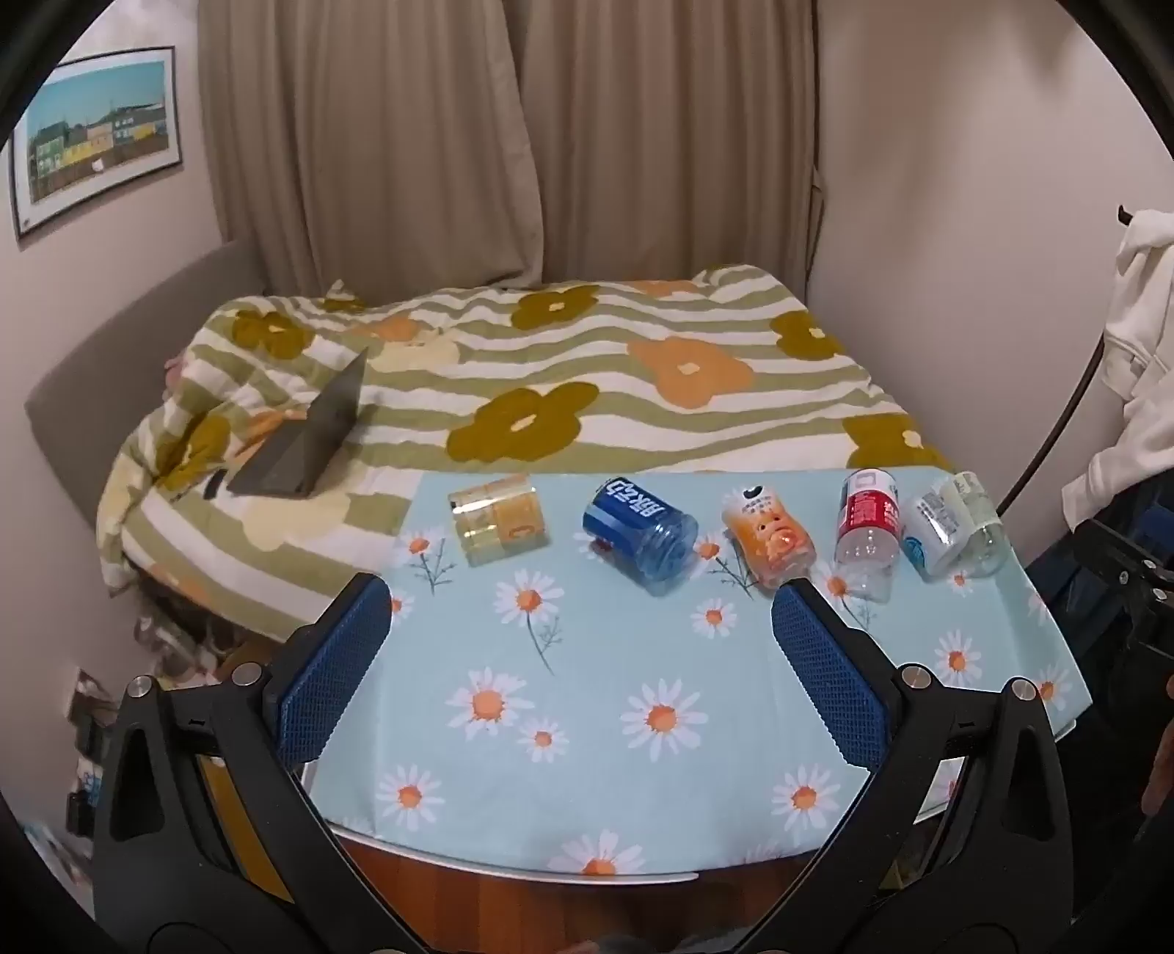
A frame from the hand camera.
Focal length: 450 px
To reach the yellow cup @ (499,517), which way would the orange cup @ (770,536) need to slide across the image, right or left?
left
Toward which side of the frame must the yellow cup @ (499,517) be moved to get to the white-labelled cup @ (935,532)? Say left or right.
right
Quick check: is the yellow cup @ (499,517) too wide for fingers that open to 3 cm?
Yes
